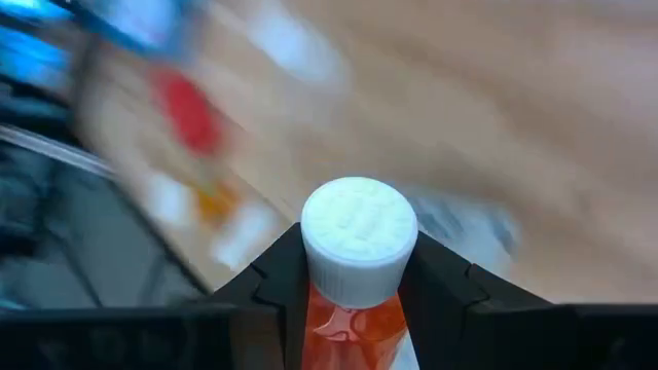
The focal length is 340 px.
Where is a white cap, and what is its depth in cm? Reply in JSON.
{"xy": [360, 224], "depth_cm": 8.5}
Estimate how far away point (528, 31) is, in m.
0.231
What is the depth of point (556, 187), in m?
0.222
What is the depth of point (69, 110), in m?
0.574
